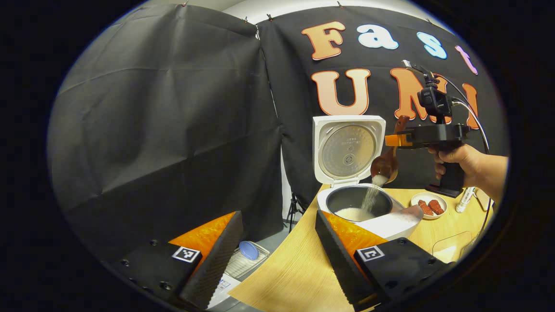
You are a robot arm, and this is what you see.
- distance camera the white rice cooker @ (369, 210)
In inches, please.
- 17.5 inches
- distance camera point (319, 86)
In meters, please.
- 0.807 meters
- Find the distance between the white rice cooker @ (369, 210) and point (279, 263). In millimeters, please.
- 359 millimeters
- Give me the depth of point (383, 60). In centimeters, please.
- 50.2 centimeters
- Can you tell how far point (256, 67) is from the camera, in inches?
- 32.3 inches
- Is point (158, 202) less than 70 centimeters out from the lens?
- Yes
